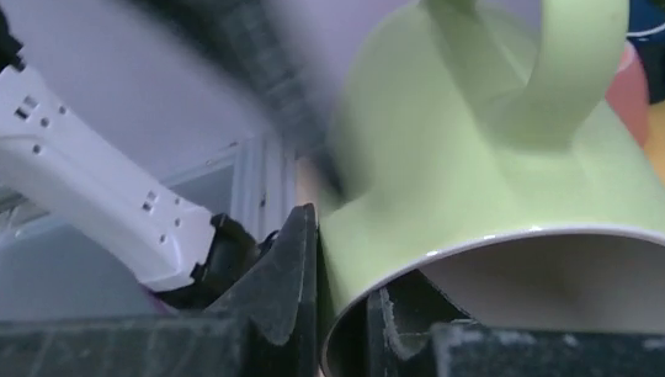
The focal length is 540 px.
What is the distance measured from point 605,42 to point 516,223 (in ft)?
0.102

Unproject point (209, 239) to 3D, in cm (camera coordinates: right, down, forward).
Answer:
(-10.3, 4.3, 45.8)

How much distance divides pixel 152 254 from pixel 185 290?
1.82 inches

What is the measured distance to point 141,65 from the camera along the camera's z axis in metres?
0.659

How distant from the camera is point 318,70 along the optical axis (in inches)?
26.47

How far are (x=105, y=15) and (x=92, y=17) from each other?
0.048 ft

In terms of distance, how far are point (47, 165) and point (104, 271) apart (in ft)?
1.277

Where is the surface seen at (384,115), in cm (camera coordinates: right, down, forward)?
(1.2, -1.7, 12.0)

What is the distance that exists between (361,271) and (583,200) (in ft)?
0.134

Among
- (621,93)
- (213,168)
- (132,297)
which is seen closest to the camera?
(621,93)

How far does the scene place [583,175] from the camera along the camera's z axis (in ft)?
0.309

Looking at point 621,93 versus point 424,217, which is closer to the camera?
point 424,217

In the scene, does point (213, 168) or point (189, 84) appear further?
point (213, 168)

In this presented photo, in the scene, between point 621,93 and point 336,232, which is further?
point 621,93

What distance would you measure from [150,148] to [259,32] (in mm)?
726

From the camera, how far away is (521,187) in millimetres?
91

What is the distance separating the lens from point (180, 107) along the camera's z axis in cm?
71.0

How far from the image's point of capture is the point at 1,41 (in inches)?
12.92

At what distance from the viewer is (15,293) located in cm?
75.6

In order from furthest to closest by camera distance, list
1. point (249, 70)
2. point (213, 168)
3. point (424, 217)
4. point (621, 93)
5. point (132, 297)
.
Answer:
point (213, 168), point (132, 297), point (621, 93), point (424, 217), point (249, 70)

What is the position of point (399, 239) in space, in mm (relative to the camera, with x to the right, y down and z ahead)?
(12, 9, 98)

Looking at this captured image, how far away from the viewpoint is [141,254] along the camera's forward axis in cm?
42.4

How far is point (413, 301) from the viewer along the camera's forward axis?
0.092 meters
